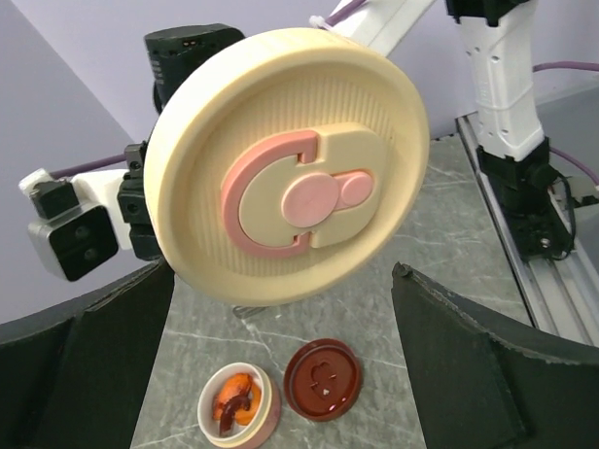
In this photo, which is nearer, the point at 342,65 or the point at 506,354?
the point at 506,354

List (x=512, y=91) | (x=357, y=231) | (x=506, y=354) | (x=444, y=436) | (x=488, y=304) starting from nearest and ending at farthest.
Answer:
(x=506, y=354) → (x=444, y=436) → (x=357, y=231) → (x=512, y=91) → (x=488, y=304)

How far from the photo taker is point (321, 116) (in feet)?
0.44

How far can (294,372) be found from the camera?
57.4cm

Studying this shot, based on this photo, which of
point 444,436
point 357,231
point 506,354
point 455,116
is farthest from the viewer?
point 455,116

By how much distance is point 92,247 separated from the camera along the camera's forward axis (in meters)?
0.25

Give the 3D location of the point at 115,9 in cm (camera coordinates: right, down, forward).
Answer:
(-34.3, -40.0, 69.9)

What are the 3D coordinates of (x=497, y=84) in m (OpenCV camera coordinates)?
(0.222, -0.157, 0.424)

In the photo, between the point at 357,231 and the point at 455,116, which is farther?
the point at 455,116

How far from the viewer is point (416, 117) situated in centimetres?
14.6

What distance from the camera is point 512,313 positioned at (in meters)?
0.51

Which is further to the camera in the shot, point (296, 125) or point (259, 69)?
point (296, 125)

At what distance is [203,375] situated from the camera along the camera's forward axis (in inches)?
25.77

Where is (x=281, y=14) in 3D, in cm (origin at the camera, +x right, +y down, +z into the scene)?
(-3.3, -38.4, 69.0)

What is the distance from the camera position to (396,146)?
6.24 inches

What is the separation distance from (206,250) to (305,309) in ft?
1.73

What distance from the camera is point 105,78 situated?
2.622 feet

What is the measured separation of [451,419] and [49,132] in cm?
82.9

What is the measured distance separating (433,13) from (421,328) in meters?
0.72

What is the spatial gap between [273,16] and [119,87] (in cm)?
37.3

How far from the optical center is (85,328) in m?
0.09

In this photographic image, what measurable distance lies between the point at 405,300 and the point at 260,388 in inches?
19.09

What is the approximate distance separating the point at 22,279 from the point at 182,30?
544mm
